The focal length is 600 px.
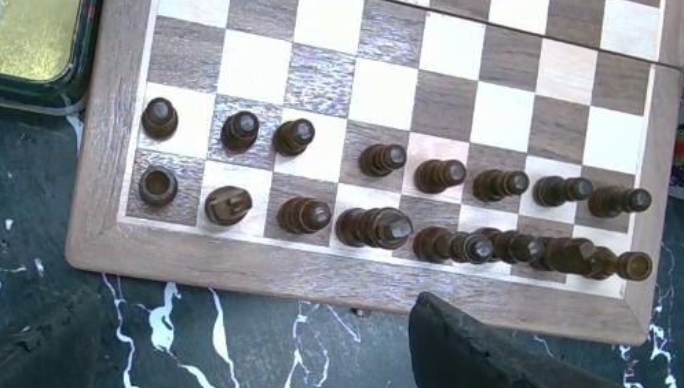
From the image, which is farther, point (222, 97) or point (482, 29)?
point (482, 29)

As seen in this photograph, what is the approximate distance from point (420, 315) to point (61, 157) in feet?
0.649

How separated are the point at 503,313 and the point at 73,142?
22.1 centimetres

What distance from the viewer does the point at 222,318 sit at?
28.1cm

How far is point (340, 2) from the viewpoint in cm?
28.1

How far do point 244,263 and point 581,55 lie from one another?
19.7 cm

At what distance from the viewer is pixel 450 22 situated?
0.297 m

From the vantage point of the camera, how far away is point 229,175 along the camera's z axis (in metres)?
0.262

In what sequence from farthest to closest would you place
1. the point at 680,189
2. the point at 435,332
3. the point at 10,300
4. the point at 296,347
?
the point at 680,189 → the point at 296,347 → the point at 10,300 → the point at 435,332

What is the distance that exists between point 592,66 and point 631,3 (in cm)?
4.0

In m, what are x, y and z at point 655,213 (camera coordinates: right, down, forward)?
(0.158, 0.011, 0.324)

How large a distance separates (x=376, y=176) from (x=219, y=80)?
0.273 ft

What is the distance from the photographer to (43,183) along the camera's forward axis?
26.1 centimetres

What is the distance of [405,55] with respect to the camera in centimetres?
28.9

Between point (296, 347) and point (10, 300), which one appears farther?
point (296, 347)

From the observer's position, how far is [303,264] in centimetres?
27.0

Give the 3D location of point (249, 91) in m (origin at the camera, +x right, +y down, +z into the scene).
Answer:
(-0.042, -0.046, 0.266)

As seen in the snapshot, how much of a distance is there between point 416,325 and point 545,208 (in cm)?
18.1

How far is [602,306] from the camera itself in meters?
0.313

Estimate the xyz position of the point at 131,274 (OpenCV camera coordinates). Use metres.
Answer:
(-0.092, 0.035, 0.248)

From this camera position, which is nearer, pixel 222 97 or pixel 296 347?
pixel 222 97

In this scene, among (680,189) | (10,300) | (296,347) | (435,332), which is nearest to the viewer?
(435,332)

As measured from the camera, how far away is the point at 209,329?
0.914ft
